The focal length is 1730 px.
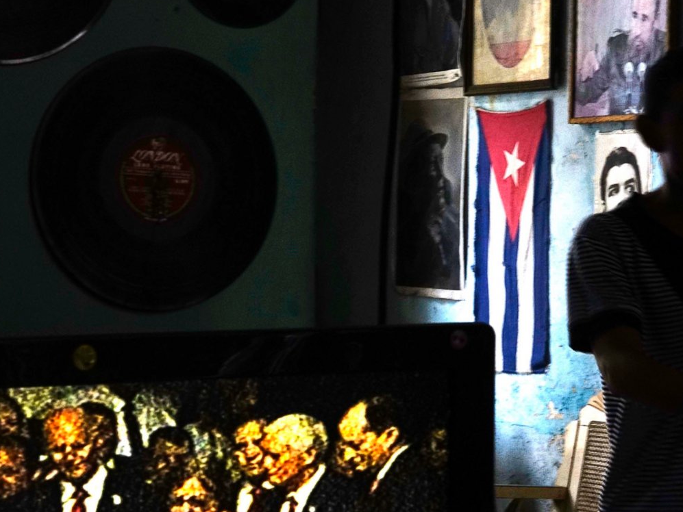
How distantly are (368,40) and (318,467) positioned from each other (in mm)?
6241

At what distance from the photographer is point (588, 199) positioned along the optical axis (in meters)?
6.48

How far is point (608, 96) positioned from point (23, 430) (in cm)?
506

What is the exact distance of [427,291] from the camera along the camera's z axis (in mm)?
7306

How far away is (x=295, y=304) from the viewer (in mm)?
2638

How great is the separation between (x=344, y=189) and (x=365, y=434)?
624cm

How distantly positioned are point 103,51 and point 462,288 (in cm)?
473

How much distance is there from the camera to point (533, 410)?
6.69 metres

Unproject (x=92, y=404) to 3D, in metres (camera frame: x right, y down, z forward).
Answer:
(-0.22, 0.13, 1.55)

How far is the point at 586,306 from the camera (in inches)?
111

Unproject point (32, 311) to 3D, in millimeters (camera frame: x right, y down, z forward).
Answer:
(-424, 77, 2405)

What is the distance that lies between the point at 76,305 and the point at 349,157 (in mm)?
5457

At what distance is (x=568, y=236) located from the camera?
21.2 ft

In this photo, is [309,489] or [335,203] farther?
[335,203]

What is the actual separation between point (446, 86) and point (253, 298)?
15.5 feet

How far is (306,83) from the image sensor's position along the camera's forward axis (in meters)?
2.64

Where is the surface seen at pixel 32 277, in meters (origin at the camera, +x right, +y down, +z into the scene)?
(-0.42, 0.03, 2.40)

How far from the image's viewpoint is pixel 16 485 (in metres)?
1.53

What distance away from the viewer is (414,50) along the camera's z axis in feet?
24.3
